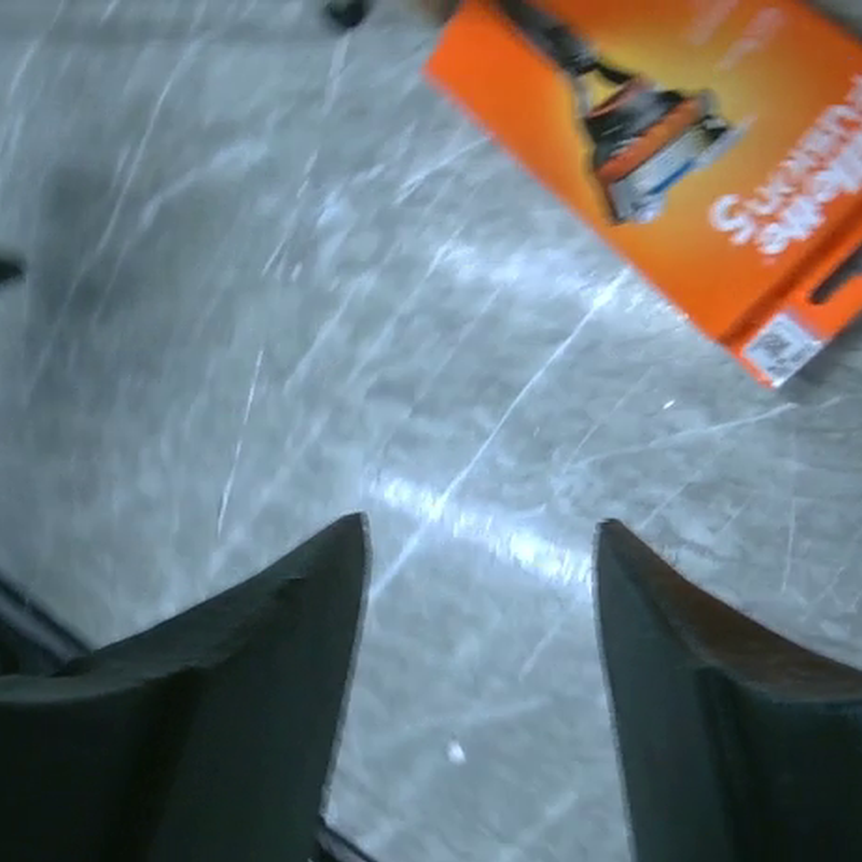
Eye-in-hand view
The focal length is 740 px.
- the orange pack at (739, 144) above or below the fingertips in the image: above
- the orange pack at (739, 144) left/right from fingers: 8.5 centimeters to the right
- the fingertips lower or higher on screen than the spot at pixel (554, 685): higher
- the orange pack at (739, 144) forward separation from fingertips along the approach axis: 15.9 centimeters
